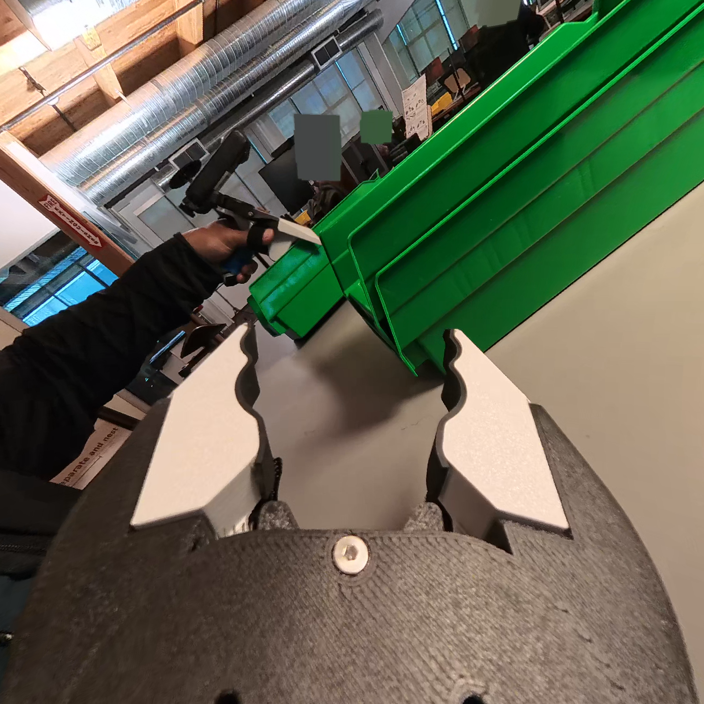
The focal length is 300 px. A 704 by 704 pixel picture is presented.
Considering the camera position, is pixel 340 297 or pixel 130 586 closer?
pixel 130 586

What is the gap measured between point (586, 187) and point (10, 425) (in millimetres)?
596

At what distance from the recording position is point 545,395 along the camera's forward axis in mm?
166

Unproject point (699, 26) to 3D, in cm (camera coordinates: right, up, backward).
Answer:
(18.9, 17.7, -16.0)

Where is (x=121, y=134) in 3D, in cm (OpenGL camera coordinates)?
(-285.3, 269.0, -365.7)

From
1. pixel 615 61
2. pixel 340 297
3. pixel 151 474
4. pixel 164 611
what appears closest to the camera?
pixel 164 611

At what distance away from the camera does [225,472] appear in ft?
0.220

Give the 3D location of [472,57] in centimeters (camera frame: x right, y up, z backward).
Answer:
(124.7, 304.4, -304.8)

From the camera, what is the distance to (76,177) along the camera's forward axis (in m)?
3.651

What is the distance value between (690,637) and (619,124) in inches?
9.32

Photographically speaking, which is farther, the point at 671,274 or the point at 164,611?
the point at 671,274

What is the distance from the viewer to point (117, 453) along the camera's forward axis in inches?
2.79

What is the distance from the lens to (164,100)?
147.39 inches

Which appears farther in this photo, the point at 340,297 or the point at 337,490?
the point at 340,297

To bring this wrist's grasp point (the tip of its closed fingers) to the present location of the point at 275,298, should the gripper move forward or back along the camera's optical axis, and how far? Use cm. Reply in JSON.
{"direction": "forward", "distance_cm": 25.4}

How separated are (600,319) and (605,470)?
9.6 centimetres

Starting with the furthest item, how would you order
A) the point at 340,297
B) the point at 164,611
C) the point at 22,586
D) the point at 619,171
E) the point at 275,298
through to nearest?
1. the point at 340,297
2. the point at 275,298
3. the point at 22,586
4. the point at 619,171
5. the point at 164,611

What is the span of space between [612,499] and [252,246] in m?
0.435

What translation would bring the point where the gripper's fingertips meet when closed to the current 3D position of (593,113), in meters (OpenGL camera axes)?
(0.135, 0.117, -0.010)

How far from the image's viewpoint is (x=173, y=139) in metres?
4.343

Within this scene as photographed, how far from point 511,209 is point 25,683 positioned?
229 millimetres

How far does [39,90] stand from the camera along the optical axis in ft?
9.968

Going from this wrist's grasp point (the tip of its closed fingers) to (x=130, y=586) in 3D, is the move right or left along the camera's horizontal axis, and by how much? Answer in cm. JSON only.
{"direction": "left", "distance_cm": 3.5}

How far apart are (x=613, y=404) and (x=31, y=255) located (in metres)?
5.907

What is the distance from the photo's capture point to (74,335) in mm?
401

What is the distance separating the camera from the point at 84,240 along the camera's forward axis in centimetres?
236.2

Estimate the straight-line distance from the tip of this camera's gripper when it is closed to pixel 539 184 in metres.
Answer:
0.138
